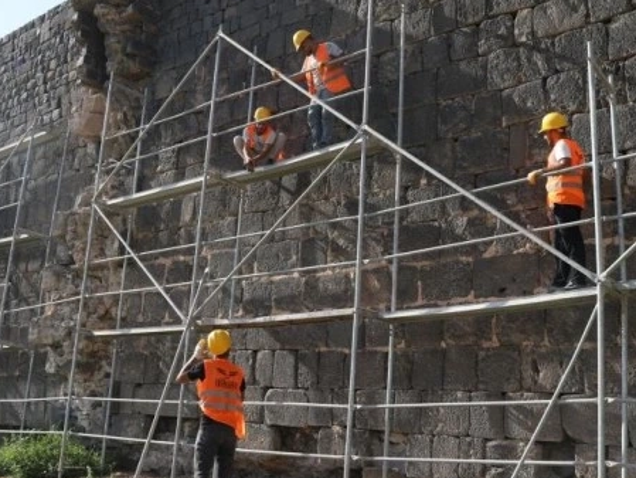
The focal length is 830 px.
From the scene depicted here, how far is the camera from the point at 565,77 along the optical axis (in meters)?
5.90

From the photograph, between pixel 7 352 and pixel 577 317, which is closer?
pixel 577 317

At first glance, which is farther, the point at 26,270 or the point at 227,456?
the point at 26,270

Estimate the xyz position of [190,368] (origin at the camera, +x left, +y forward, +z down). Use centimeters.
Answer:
(81, 522, 82)

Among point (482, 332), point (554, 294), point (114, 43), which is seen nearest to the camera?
point (554, 294)

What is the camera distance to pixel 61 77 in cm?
1077

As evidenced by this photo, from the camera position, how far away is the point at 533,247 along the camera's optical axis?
18.7 feet

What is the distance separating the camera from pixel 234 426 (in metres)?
5.08

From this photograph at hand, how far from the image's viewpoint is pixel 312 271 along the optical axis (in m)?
6.95

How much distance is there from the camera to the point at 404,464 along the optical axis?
595cm

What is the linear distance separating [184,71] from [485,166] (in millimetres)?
3998

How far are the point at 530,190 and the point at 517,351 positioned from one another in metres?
1.13

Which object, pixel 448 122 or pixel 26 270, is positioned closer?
pixel 448 122

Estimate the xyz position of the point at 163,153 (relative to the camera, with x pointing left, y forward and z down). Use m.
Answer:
(1.61, 8.61, -0.88)

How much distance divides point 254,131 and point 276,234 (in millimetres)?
955

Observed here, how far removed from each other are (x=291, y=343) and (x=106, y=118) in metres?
3.60

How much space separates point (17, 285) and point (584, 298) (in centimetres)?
735

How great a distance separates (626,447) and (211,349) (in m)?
2.59

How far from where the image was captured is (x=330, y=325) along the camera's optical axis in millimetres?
6610

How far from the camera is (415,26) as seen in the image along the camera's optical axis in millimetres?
6901

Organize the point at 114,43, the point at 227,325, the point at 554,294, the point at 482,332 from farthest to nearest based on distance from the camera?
1. the point at 114,43
2. the point at 227,325
3. the point at 482,332
4. the point at 554,294

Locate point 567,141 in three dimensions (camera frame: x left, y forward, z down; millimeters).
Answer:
(-1595, 5341, -625)

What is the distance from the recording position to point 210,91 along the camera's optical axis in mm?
8452
